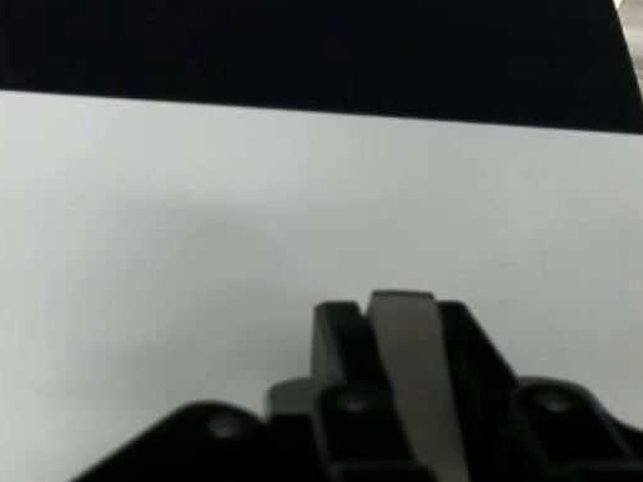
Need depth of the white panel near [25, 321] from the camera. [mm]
roughly 191 millimetres
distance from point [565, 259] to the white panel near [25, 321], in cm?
roughly 12 centimetres
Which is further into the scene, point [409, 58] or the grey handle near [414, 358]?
point [409, 58]
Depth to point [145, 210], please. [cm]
roughly 21 centimetres
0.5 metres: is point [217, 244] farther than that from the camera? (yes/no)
no
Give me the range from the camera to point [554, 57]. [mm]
roughly 471 millimetres
